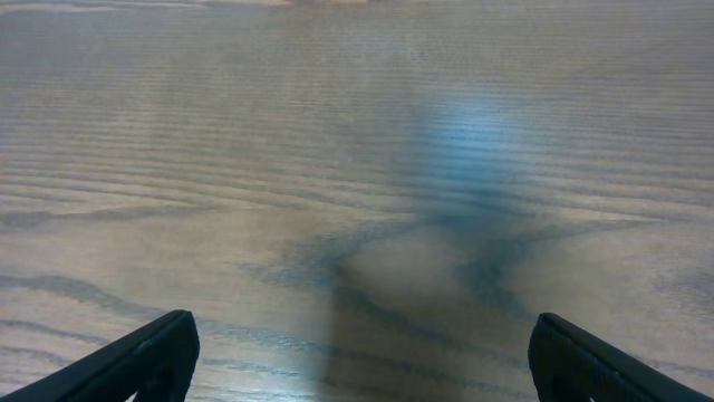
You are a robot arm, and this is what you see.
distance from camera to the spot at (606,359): 0.068 meters
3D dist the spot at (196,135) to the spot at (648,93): 0.300 meters
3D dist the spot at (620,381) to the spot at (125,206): 0.263 meters
